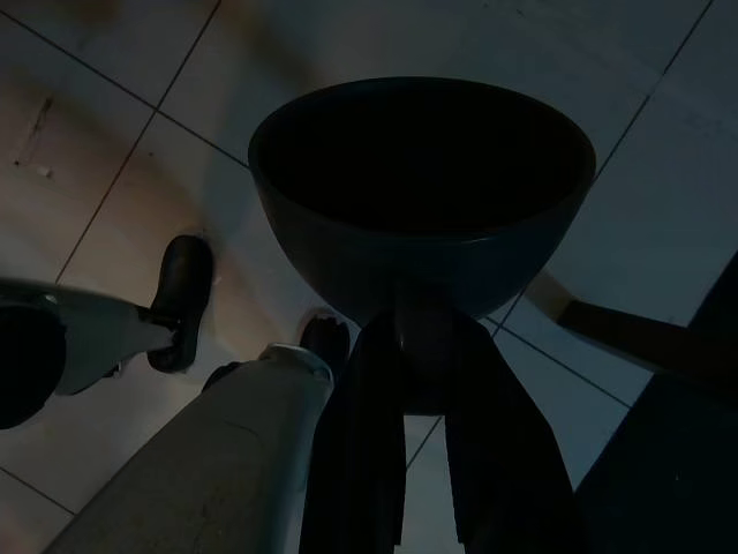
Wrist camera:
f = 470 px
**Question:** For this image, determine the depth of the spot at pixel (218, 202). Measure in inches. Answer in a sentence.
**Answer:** In this image, the depth of the spot at pixel (218, 202) is roughly 24.6 inches.

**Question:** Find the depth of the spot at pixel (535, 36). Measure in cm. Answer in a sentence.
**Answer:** The range from the camera to the spot at pixel (535, 36) is 61.7 centimeters.

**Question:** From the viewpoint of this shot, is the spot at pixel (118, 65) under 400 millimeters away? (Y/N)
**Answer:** N

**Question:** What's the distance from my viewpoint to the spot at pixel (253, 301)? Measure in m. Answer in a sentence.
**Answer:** Relative to the camera, the spot at pixel (253, 301) sits at a depth of 0.621 meters.

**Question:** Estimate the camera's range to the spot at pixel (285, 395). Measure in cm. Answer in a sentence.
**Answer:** From the viewpoint of this photo, the spot at pixel (285, 395) is 24.1 centimeters away.

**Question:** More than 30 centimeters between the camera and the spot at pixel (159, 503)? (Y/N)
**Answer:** N

